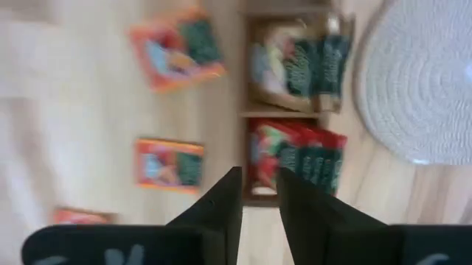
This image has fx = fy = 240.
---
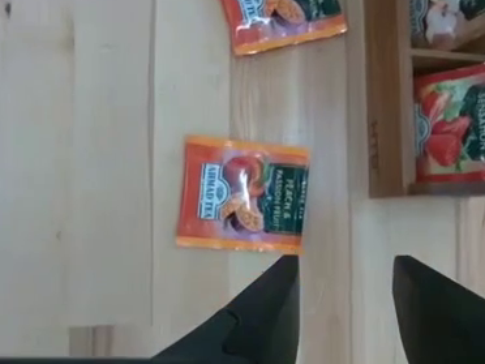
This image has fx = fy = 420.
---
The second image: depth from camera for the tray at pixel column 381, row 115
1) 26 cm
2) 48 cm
1
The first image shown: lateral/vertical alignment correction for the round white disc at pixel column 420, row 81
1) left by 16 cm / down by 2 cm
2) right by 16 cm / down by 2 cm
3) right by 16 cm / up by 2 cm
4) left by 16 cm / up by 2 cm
3
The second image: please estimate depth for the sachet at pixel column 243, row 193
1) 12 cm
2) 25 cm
2
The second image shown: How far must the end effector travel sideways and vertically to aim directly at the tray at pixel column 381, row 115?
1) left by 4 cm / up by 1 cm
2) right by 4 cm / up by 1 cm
2
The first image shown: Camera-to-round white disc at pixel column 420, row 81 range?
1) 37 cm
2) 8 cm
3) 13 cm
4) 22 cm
4
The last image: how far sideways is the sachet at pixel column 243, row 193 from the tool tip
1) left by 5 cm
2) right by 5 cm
1
